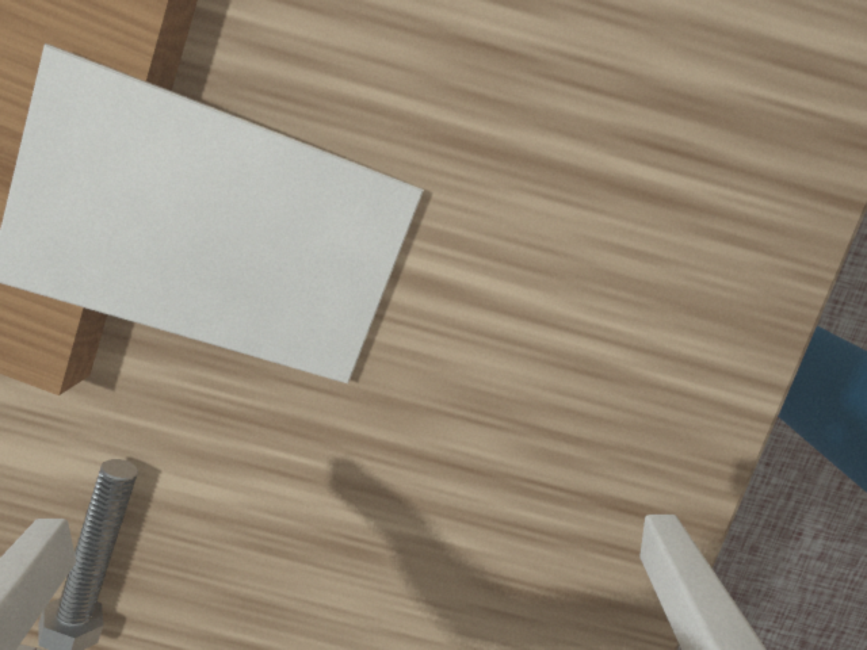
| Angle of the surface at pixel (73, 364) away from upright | 1 degree |
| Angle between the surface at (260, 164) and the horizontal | 13 degrees |
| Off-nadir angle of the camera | 15 degrees |
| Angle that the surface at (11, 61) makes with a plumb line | 90 degrees |
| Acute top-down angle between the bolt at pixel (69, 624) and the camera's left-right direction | 68 degrees |
